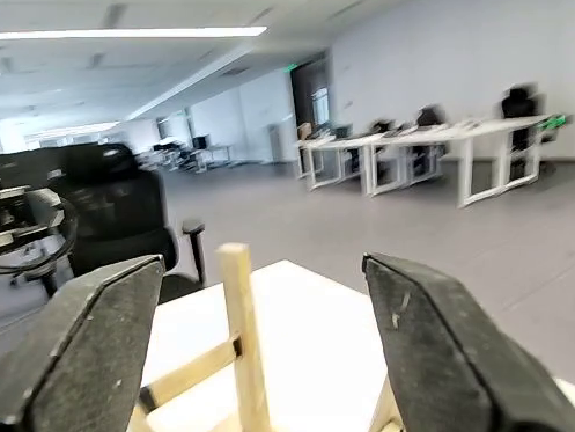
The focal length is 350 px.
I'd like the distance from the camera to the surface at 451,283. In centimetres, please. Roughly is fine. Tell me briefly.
It's 7 cm away.
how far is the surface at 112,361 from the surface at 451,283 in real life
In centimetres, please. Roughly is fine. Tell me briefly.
They're about 7 cm apart.
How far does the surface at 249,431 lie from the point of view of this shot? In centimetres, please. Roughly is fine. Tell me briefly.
Maybe 30 cm.
